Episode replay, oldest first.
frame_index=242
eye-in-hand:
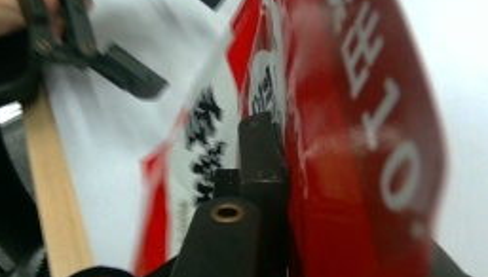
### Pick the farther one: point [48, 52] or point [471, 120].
point [471, 120]

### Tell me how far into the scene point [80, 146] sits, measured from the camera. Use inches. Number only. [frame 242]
11.2

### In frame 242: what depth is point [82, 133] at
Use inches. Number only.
11.5

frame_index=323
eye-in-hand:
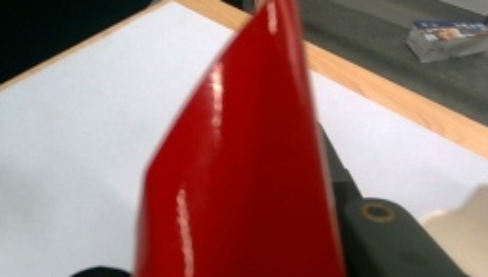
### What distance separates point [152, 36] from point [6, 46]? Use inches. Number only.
22.2

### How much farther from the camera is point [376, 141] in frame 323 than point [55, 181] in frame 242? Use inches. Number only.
5.2

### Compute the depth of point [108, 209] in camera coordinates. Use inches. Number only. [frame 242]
10.1

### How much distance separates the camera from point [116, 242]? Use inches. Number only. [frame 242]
9.7

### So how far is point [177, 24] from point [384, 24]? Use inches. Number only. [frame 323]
47.6

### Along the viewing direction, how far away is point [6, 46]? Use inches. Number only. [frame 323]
36.1

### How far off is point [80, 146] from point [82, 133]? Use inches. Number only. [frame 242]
0.4

